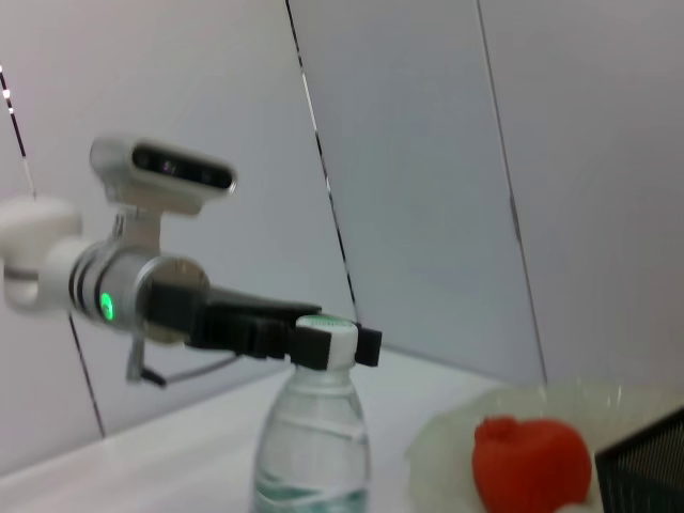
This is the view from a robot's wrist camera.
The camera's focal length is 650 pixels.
**Does pixel (x=603, y=488) sit beyond the 20 cm mark from the camera?
[A] Yes [B] No**
A

**How far does pixel (x=322, y=67) lie from the point of view of this shot?
[A] 56.6 cm [B] 94.1 cm**
B

**What's the camera-distance offset of pixel (x=333, y=95) beyond pixel (x=481, y=90)?
[A] 26.7 cm [B] 64.7 cm [C] 41.5 cm**
A

**Pixel (x=305, y=196) — depth?
[A] 99.8 cm [B] 162.4 cm**
A

